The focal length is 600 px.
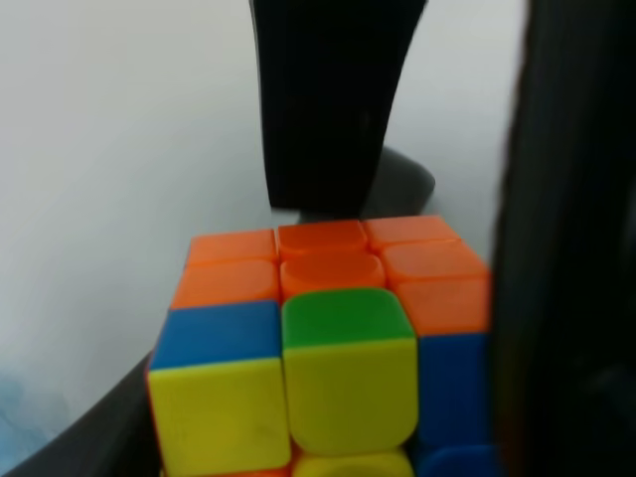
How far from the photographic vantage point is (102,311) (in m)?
0.35

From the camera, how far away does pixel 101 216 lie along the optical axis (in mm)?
361

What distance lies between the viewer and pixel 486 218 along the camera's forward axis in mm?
333

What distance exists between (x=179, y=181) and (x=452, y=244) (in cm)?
27.0

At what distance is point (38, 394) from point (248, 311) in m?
0.27

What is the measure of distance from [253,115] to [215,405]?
0.30 metres

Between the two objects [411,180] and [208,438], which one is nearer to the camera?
[208,438]

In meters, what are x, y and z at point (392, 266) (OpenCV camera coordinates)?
(0.012, 0.005, 0.105)

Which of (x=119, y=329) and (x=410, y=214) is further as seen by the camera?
(x=119, y=329)

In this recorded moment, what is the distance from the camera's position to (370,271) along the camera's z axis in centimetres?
10.3

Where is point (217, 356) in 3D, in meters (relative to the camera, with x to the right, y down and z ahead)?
(-0.014, 0.016, 0.081)

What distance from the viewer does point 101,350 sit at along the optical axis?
0.35 metres

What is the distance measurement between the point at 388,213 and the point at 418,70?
94 mm

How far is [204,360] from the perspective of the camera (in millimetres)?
80

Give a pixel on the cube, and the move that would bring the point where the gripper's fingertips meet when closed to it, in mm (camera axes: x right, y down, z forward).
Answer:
[298, 358], offset (-7, -12, -40)

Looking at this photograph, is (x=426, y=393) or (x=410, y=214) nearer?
(x=426, y=393)

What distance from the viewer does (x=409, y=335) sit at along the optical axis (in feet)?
0.27

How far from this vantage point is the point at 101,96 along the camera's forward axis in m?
0.37
